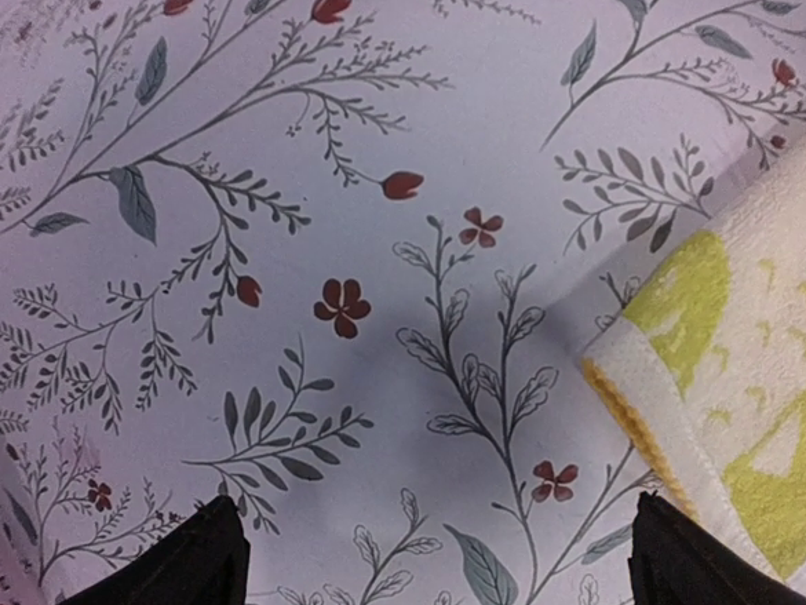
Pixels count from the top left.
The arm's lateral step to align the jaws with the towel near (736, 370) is 85 mm right.
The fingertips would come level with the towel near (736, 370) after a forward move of 31 mm.
